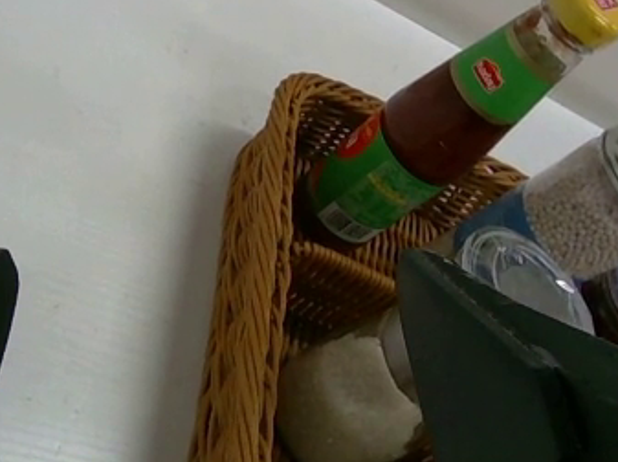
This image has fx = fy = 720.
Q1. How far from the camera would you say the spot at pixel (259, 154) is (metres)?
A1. About 0.370 m

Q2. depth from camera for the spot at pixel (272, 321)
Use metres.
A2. About 0.298 m

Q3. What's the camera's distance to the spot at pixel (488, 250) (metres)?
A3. About 0.265 m

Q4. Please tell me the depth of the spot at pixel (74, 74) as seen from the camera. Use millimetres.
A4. About 378 mm

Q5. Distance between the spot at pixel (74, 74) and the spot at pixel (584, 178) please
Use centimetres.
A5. About 26.5 cm

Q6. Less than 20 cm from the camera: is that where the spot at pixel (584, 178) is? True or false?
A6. False

